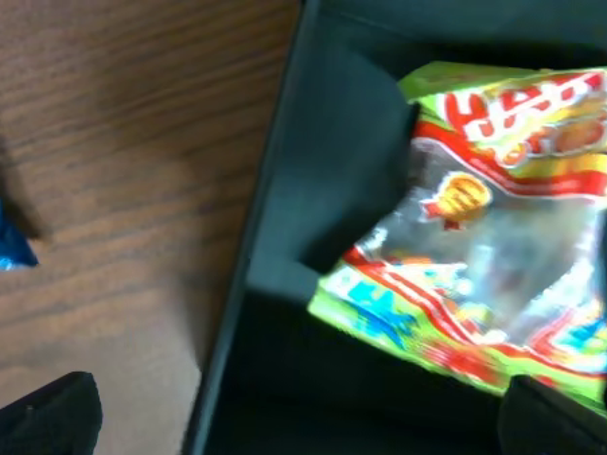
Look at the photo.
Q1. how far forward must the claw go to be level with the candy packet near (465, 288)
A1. Around 88 millimeters

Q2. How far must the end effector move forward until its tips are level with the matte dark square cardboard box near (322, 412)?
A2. Around 79 millimeters

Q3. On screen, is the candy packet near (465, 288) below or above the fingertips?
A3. Above

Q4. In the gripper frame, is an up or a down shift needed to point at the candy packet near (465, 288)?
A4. Down

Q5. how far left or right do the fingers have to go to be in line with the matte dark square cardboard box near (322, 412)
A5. Right 13 millimeters

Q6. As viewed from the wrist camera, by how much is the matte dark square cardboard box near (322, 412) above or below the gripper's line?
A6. Down 91 millimeters

